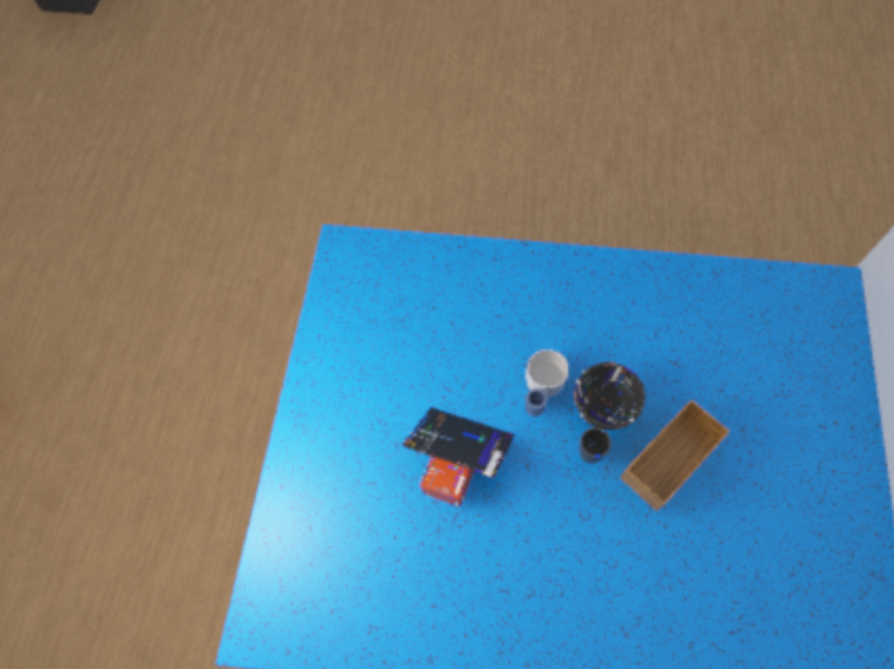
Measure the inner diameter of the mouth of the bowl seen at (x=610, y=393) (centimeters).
11

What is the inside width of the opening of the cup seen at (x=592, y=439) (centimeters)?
5

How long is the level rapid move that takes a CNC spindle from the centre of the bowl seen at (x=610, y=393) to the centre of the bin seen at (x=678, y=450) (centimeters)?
15

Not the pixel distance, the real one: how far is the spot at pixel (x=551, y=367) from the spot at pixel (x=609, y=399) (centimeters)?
12

